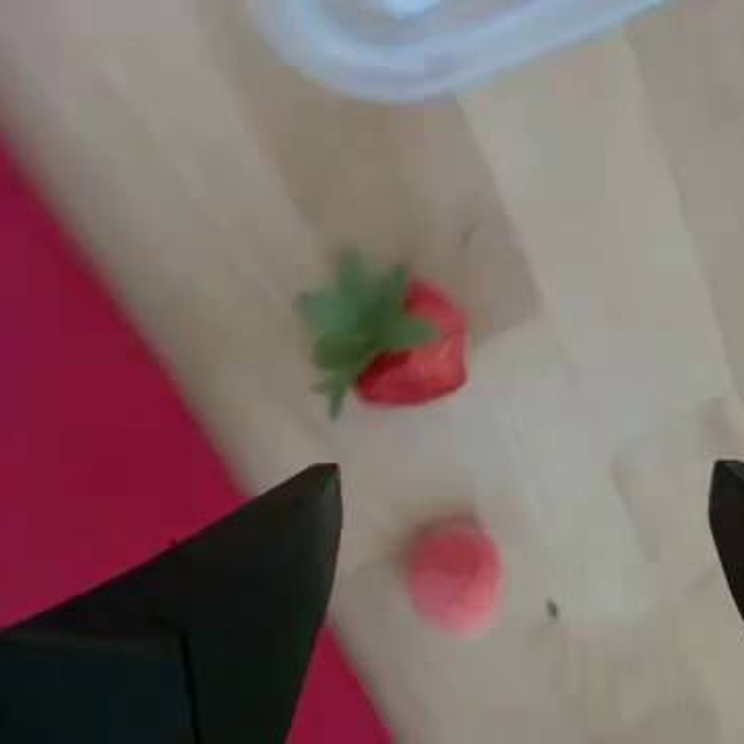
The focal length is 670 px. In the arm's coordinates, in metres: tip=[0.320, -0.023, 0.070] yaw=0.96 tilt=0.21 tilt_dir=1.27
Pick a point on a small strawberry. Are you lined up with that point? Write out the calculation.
Small strawberry: pixel (385, 321)
Spot straight below the gripper: (457, 387)
Gap right in the picture ≈ -0.016 m
Gap up in the picture ≈ 0.016 m
Picture right, in the arm's axes = (cos(yaw), sin(yaw)) = (cos(0.96), sin(0.96)) = (0.574, 0.819)
Picture up, in the arm's axes = (-sin(yaw), cos(yaw)) = (-0.819, 0.574)
Move = gap right × picture right + gap up × picture up = -0.016 × (0.574, 0.819) + 0.016 × (-0.819, 0.574) = (-0.022, -0.004) m
New position = tip + move = (0.320, -0.023) + (-0.022, -0.004) = (0.298, -0.027) m
Length of the move = √((-0.022)² + (-0.004)²) = 0.022 m
Lined up (within 0.02 m)? 0.022 ≥ 0.02, so no
